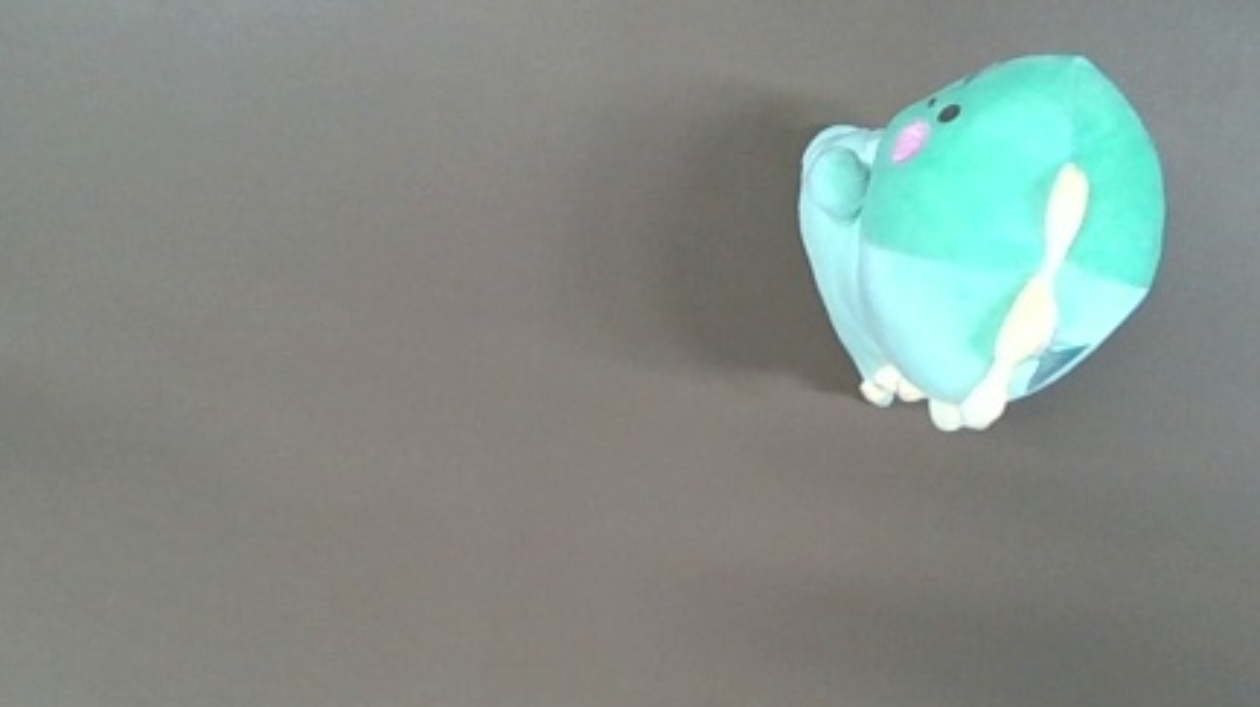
Query: Tell me the width of the green plush dinosaur @ (1002,242) in the real world.
Result: approx. 4.3 in
Query: From the camera, how far is the green plush dinosaur @ (1002,242)?
Result: approx. 14.8 in
